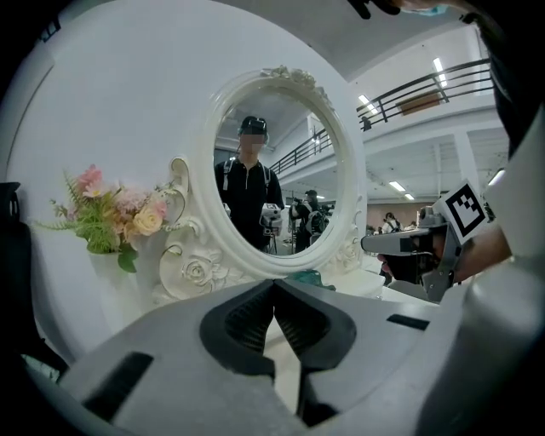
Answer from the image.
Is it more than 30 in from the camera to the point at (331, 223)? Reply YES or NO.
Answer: NO
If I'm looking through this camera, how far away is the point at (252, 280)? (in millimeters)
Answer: approx. 297 mm
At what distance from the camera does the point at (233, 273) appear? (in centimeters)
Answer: approx. 28.0 cm
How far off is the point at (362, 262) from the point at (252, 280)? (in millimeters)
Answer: approx. 527 mm
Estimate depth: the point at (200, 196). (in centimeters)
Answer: approx. 23.4 cm
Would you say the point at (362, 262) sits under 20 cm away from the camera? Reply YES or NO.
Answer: NO
